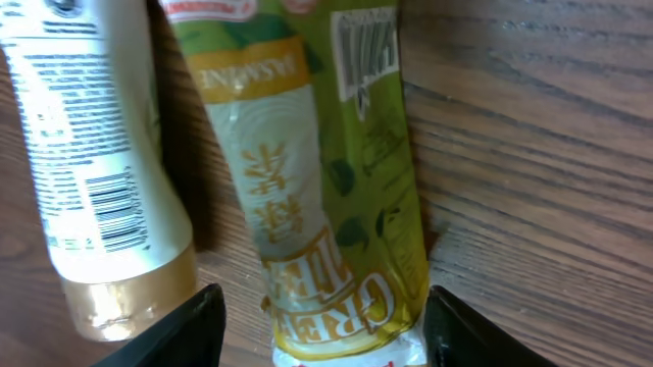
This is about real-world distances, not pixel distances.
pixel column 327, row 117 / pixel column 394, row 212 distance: 1.5 inches.
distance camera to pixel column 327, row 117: 2.8 inches.
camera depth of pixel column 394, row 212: 3.7 inches.
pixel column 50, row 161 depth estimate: 3.8 inches.
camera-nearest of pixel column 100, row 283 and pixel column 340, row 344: Pixel column 340, row 344.
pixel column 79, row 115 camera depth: 3.7 inches.
